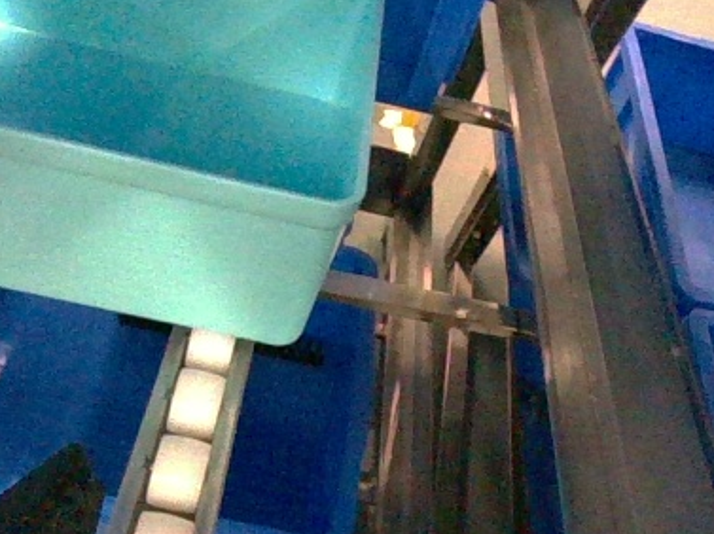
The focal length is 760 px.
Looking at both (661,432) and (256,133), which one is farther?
(256,133)

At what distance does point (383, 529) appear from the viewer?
2.603ft

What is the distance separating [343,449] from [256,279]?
1.090 feet

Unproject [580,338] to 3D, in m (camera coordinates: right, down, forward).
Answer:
(0.125, 0.040, 0.428)

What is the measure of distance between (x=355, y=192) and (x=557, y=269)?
21.5cm

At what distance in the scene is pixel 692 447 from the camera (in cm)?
32.8

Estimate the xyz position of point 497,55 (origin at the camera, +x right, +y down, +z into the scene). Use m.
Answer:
(0.129, -0.194, 0.711)

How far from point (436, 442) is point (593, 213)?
0.457m

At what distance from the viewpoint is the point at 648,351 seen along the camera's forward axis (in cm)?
37.7

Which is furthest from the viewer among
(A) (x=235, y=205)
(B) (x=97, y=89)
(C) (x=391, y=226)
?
(C) (x=391, y=226)

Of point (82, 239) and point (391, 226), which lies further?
point (391, 226)

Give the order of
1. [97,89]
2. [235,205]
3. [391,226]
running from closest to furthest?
[235,205] → [97,89] → [391,226]

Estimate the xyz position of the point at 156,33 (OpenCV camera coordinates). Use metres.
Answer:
(-0.129, -0.150, 0.493)

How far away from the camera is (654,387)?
1.195 ft

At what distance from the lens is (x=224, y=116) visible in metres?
0.486

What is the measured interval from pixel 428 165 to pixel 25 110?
0.657m

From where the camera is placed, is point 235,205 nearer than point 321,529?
Yes

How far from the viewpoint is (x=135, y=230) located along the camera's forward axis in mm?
309

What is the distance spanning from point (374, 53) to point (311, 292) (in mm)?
131

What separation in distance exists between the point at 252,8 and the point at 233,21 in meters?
0.016

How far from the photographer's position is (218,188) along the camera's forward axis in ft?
0.944

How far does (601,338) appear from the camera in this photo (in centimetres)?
41.4

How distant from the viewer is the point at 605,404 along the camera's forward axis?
0.389 m
